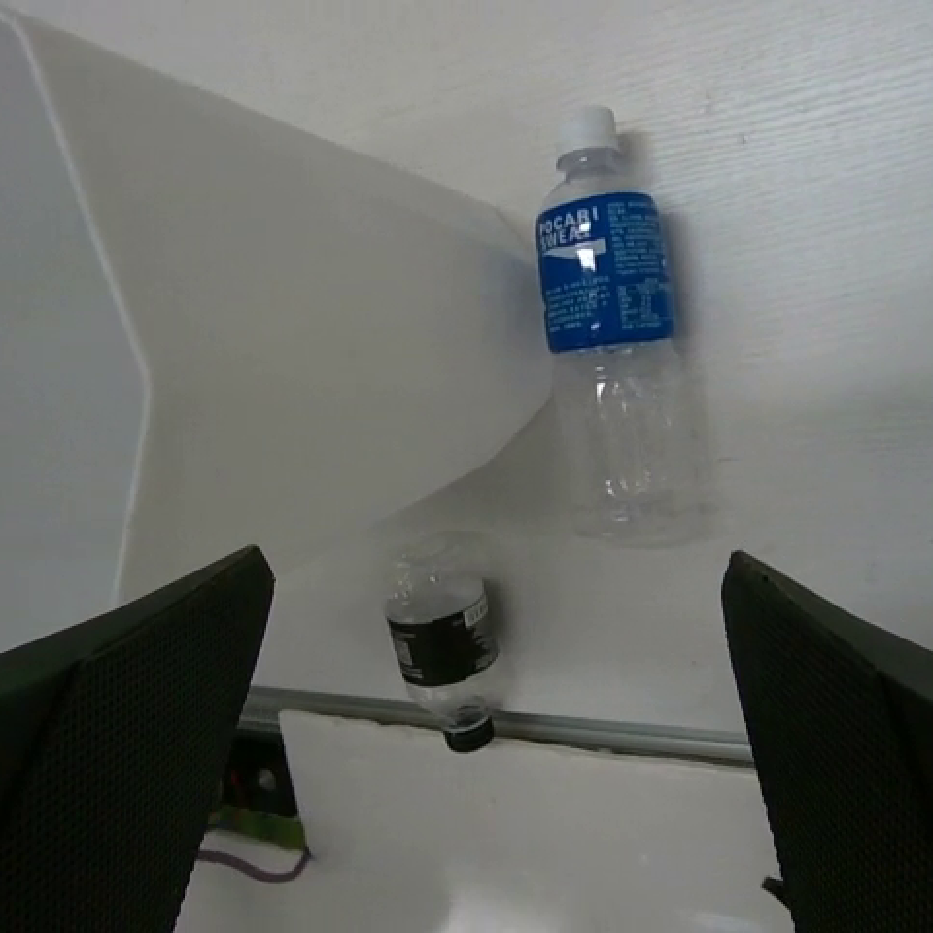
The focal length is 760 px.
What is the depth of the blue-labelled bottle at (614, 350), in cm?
39.4
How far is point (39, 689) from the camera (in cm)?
8.1
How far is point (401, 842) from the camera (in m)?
0.567
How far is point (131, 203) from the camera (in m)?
0.181
